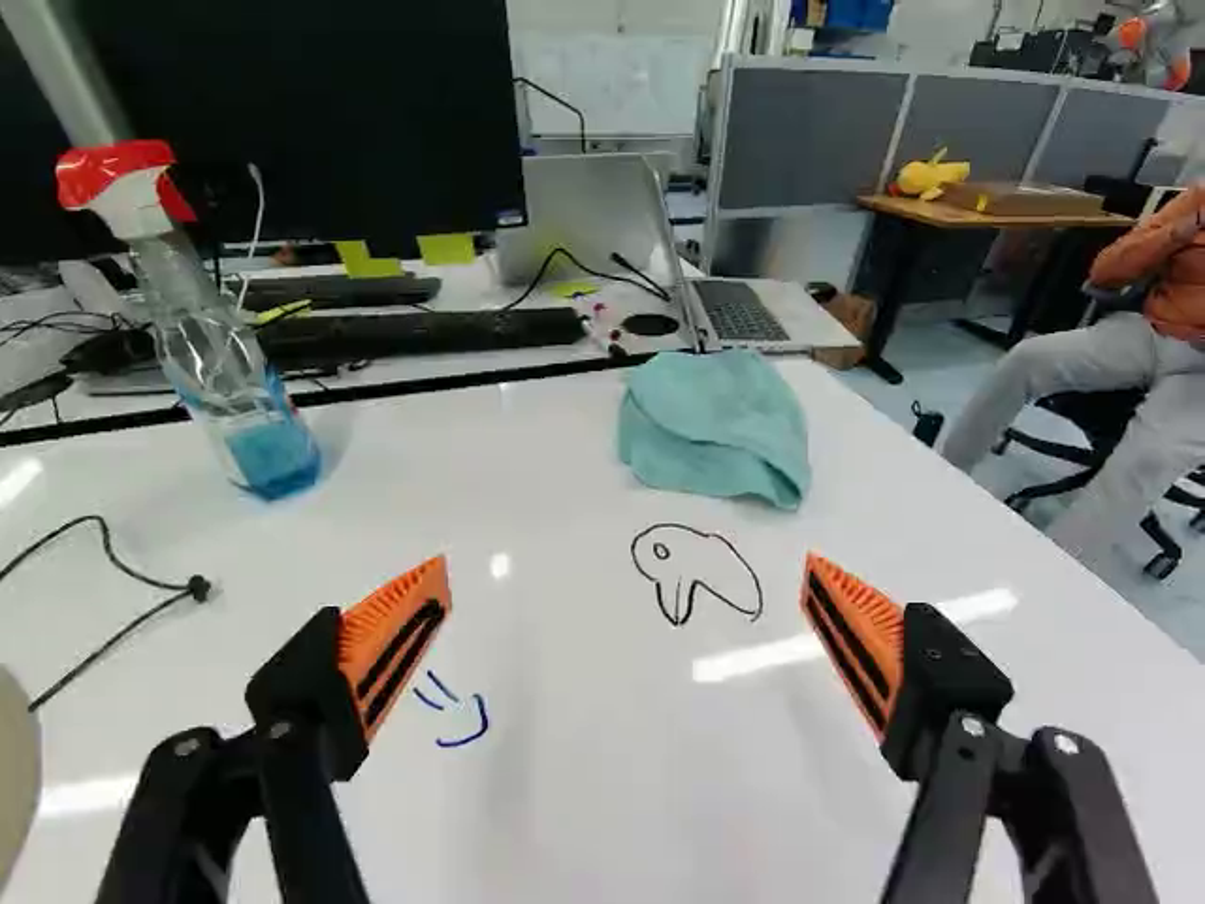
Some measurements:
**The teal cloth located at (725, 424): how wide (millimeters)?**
About 186 mm.

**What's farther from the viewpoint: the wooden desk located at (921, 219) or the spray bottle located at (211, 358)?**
That would be the wooden desk.

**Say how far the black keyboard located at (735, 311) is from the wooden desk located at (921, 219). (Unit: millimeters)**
It comes to 1753 mm.

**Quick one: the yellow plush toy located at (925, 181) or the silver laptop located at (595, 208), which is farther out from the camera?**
My answer is the yellow plush toy.

